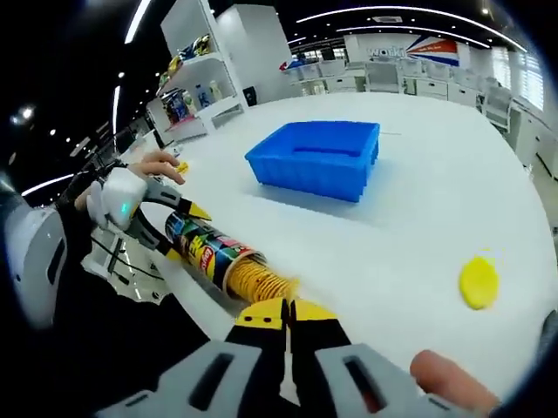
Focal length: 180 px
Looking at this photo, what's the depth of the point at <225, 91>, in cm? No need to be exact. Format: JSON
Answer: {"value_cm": 110}
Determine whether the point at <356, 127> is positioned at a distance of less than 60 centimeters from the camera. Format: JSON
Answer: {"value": true}
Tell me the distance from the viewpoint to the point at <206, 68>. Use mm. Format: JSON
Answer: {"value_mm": 950}
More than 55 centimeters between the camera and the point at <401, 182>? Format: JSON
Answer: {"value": false}
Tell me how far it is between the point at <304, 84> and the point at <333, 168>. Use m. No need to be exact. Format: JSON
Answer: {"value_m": 2.92}
